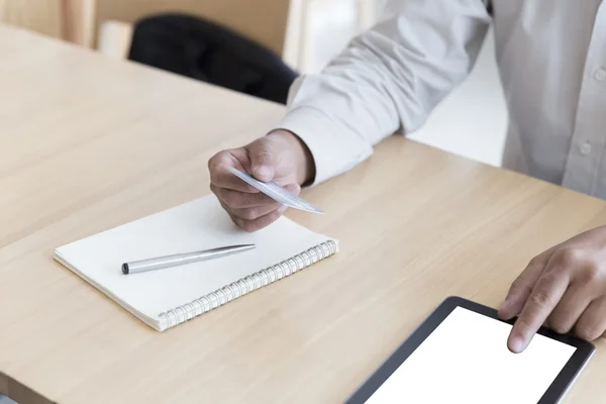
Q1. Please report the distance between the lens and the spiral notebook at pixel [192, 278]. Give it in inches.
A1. Around 45.6 inches.

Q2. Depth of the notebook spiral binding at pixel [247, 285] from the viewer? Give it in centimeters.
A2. Around 114.9 centimeters.

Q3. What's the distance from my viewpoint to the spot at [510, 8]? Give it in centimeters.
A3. Around 149.5 centimeters.

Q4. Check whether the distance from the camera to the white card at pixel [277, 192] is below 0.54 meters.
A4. Nope.

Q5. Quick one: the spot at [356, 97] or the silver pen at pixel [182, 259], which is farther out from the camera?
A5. The spot at [356, 97].

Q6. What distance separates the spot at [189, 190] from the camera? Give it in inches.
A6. Around 51.8 inches.

